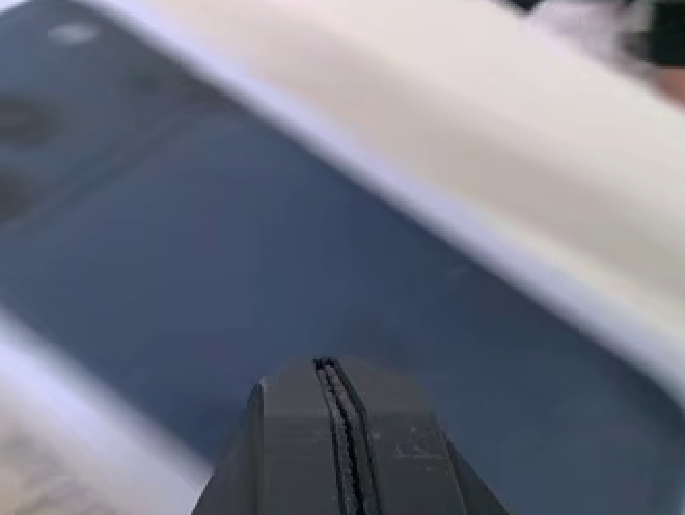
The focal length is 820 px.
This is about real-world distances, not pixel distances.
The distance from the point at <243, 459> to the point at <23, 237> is 7.9 centimeters.
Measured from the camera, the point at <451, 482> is 7.0 centimeters away.
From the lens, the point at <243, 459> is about 7.2 centimeters away.
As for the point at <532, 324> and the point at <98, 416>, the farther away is the point at <532, 324>.
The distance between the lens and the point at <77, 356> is 12.4 centimeters.
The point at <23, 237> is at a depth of 13.4 centimeters.
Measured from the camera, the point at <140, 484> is 11.7 centimeters away.
